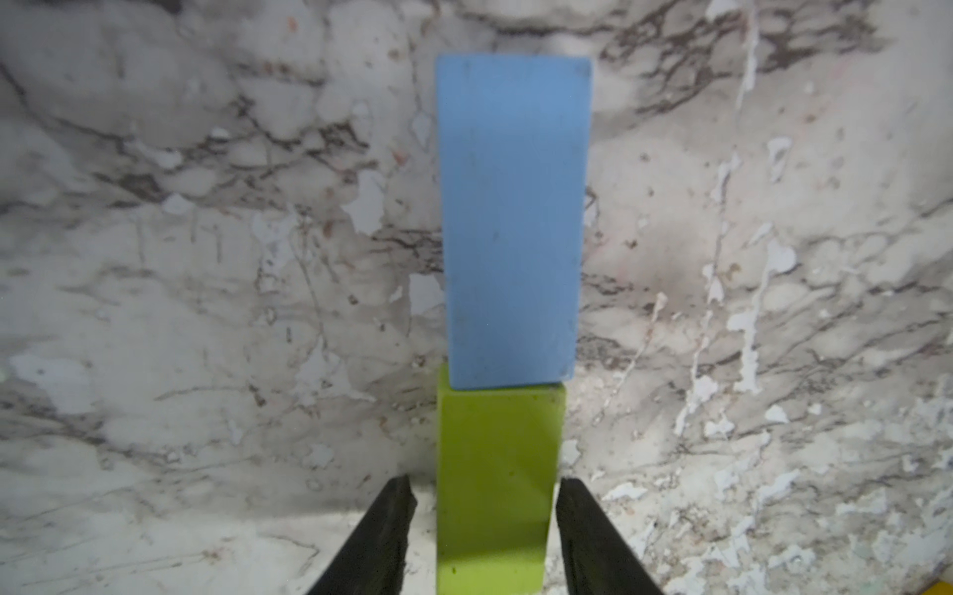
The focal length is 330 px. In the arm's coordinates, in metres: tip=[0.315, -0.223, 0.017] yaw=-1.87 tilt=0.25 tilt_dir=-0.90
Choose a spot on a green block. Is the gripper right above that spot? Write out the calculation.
Green block: pixel (501, 426)
Spot straight below the gripper: (481, 492)
Offset right in the picture ≈ 0.003 m
Offset up in the picture ≈ 0.028 m
Picture right, in the arm's axes = (cos(yaw), sin(yaw)) = (cos(-1.87), sin(-1.87)) = (-0.295, -0.956)
Picture up, in the arm's axes = (-sin(yaw), cos(yaw)) = (0.956, -0.295)
Move = offset right × picture right + offset up × picture up = 0.003 × (-0.295, -0.956) + 0.028 × (0.956, -0.295) = (0.026, -0.011) m
New position = tip + move = (0.315, -0.223) + (0.026, -0.011) = (0.341, -0.234) m
Length of the move = √(0.026² + (-0.011)²) = 0.028 m
Lined up (within 0.02 m)? 0.028 ≥ 0.02, so no
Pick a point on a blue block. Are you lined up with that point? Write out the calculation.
Blue block: pixel (508, 281)
Spot straight below the gripper: (481, 492)
Offset right in the picture ≈ 0.004 m
Offset up in the picture ≈ 0.060 m
Picture right, in the arm's axes = (cos(yaw), sin(yaw)) = (cos(-1.87), sin(-1.87)) = (-0.295, -0.956)
Picture up, in the arm's axes = (-sin(yaw), cos(yaw)) = (0.956, -0.295)
Move = offset right × picture right + offset up × picture up = 0.004 × (-0.295, -0.956) + 0.060 × (0.956, -0.295) = (0.056, -0.022) m
New position = tip + move = (0.315, -0.223) + (0.056, -0.022) = (0.371, -0.245) m
Length of the move = √(0.056² + (-0.022)²) = 0.060 m
Lined up (within 0.02 m)? 0.060 ≥ 0.02, so no
